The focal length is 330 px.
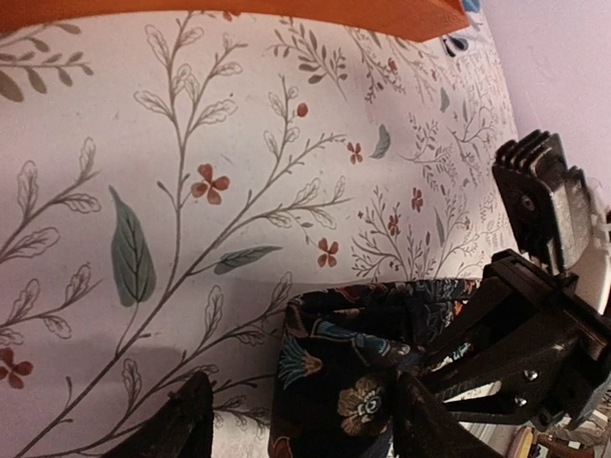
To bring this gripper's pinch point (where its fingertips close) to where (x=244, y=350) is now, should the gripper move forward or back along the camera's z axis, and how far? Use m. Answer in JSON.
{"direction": "forward", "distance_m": 0.019}

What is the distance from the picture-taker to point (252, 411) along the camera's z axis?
0.11 m

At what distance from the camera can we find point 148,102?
92 millimetres

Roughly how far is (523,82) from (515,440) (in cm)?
85.1

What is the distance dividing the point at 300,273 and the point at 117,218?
75mm

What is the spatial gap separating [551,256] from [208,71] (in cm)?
14.8

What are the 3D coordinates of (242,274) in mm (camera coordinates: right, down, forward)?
(-21, 18, 115)

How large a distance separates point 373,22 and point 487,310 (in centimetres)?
17.4

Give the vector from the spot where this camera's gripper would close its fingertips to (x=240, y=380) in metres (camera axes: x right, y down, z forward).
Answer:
(-0.023, 0.006, 0.016)

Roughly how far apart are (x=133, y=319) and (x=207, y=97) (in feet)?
0.26

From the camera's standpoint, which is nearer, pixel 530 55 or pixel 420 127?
pixel 420 127

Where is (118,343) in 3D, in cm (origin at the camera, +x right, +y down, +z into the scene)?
(-5.5, 3.6, 8.2)

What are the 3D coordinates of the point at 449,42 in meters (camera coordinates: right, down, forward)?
(0.153, -0.190, 0.279)

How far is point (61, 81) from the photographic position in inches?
2.84

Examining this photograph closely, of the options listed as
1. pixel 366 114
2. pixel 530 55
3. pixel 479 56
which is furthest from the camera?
pixel 530 55

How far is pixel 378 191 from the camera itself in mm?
175

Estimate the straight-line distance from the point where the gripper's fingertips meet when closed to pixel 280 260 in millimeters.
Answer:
51

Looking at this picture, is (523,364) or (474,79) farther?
(474,79)

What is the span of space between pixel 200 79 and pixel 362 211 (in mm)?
100

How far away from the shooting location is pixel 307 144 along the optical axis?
0.14 m

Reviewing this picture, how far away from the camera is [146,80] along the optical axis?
91 millimetres

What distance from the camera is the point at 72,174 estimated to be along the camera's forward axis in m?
0.08

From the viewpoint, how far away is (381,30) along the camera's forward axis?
18.7 centimetres

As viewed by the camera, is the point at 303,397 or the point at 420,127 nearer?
the point at 303,397

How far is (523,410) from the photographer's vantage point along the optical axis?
0.400ft

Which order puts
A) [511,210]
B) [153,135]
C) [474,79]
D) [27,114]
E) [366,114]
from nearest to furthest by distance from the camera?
[27,114] → [153,135] → [511,210] → [366,114] → [474,79]

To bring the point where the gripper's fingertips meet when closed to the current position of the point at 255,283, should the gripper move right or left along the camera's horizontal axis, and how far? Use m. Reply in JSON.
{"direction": "left", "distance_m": 0.018}
